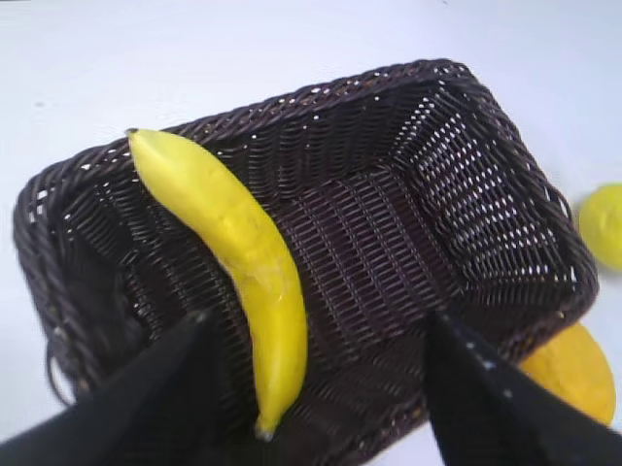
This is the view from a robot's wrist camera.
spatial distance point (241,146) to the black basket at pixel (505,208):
0.168 m
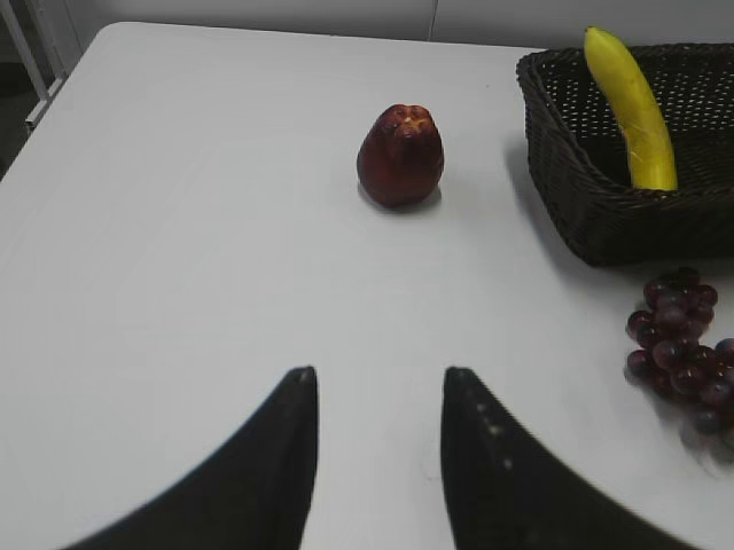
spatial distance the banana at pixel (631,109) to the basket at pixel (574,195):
0.086 m
